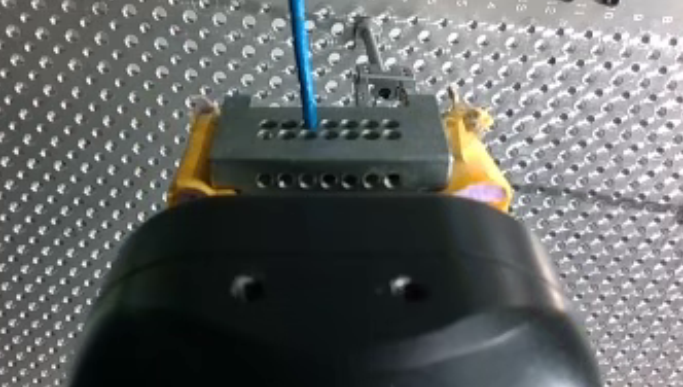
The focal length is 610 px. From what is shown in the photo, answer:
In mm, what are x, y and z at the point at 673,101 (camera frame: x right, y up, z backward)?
(239, 66, -461)

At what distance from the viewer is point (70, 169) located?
18.28 inches

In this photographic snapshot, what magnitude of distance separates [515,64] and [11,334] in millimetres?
483

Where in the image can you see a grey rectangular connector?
(326, 163)

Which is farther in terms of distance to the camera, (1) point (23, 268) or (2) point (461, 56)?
(1) point (23, 268)

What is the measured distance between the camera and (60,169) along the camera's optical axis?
0.465 metres

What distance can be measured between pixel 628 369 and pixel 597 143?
0.246 meters

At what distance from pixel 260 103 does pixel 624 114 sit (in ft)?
0.870

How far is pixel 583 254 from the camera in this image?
0.524 metres

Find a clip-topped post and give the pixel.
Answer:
(381, 79)

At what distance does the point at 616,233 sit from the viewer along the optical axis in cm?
51.5

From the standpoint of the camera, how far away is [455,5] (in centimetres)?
41.9

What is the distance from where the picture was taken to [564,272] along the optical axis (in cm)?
53.3

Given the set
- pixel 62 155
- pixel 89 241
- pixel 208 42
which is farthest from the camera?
pixel 89 241

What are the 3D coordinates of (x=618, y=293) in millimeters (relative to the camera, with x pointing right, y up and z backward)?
(238, -86, -546)

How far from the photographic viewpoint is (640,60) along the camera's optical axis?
0.445 m

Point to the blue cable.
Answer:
[299, 36]

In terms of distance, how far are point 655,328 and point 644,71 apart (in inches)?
9.76

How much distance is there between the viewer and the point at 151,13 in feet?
1.348

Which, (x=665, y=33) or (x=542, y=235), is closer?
(x=665, y=33)
